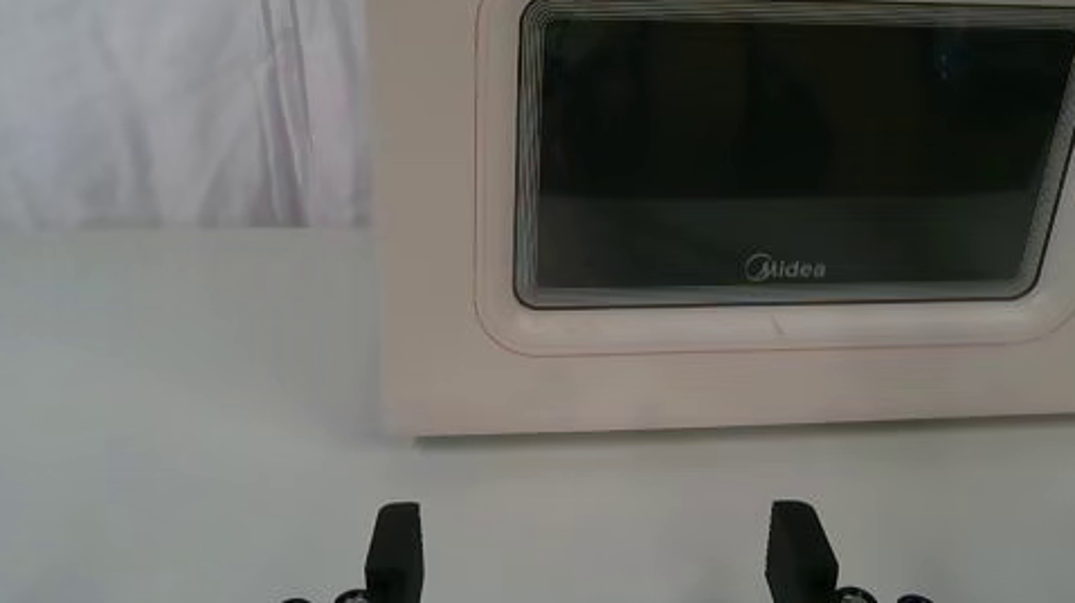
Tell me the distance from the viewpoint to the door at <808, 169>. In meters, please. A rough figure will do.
0.36 meters
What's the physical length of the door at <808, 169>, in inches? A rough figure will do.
9 inches
